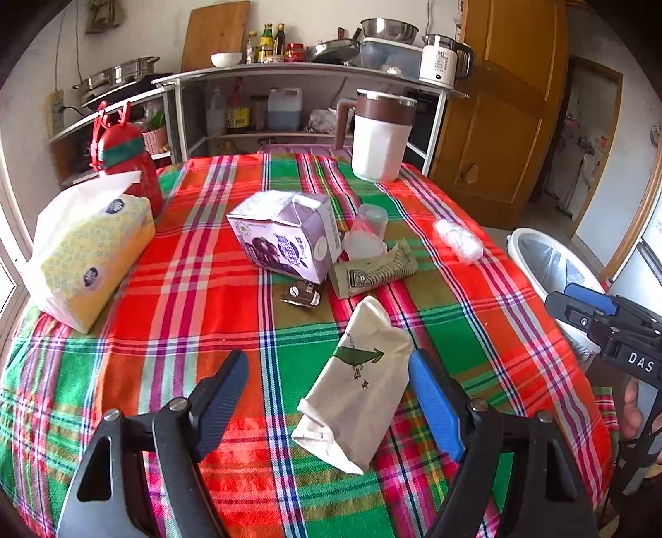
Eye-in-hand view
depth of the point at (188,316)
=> Maybe 0.16 m.
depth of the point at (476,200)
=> Maybe 1.22 m.
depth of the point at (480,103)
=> Maybe 0.81 m.
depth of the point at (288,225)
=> Maybe 0.15 m.
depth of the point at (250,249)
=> Maybe 0.19 m.
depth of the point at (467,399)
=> Maybe 0.07 m.
